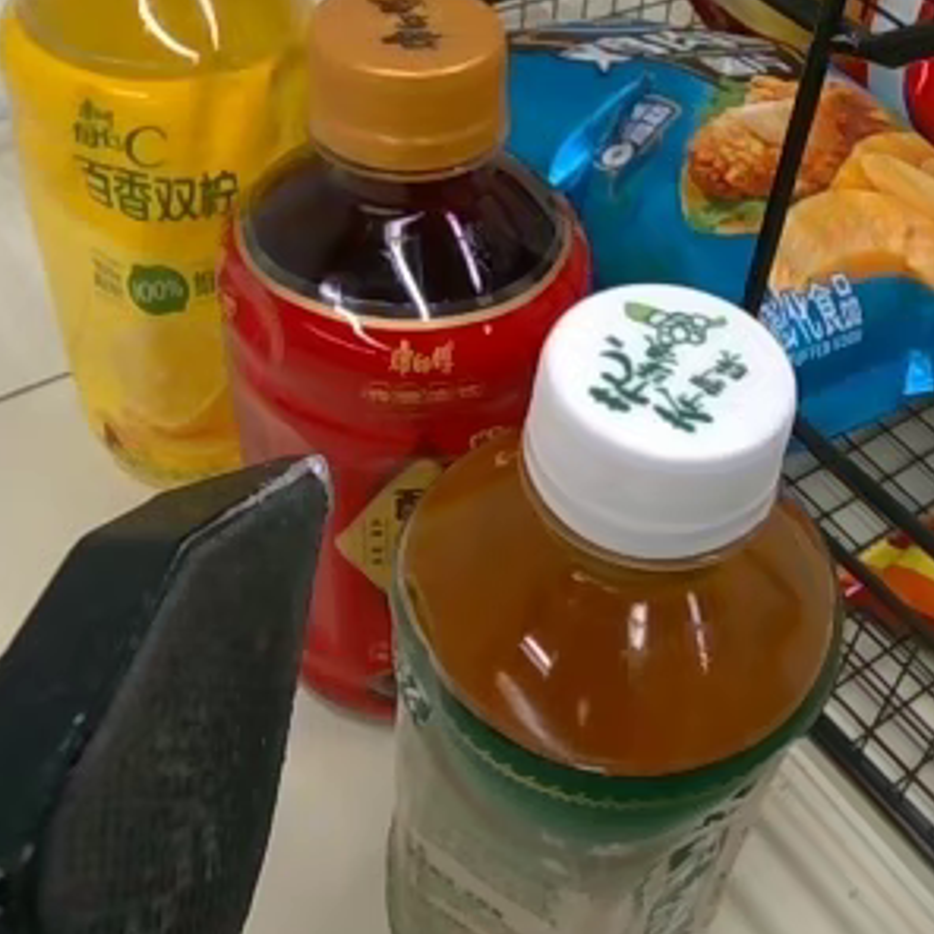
What is the position of the green-capped bottle in meters, measured from the camera along the axes x right, y down, z forward?
(-0.004, 0.027, 0.149)
